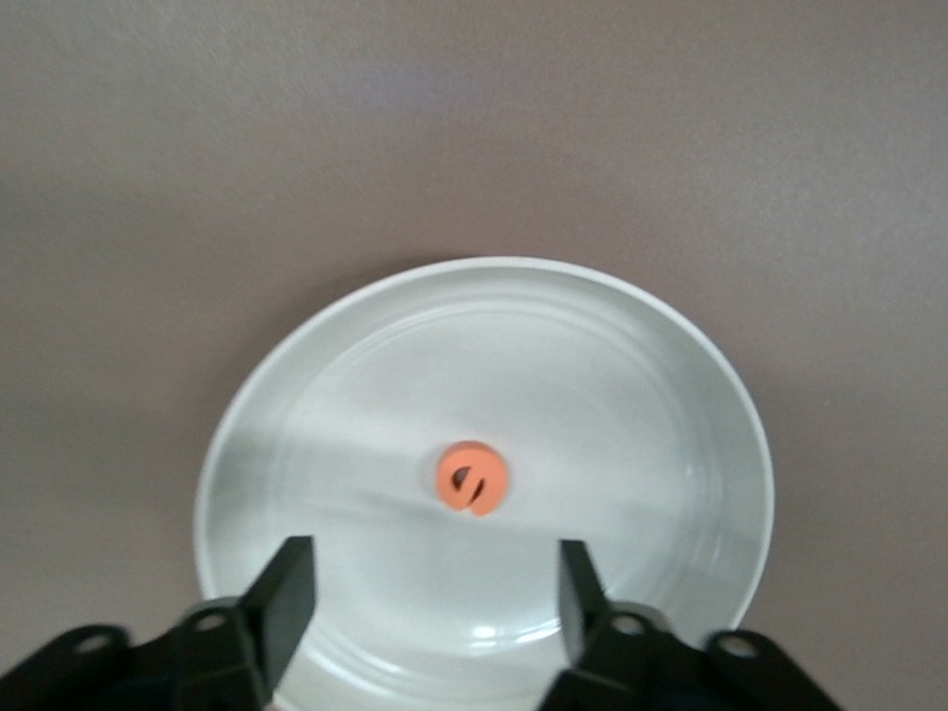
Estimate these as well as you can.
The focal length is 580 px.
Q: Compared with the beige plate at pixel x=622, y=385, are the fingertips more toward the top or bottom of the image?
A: Bottom.
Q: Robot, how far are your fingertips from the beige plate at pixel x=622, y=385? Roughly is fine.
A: About 0.09 m.
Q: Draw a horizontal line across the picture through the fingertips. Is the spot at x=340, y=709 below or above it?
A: Below.
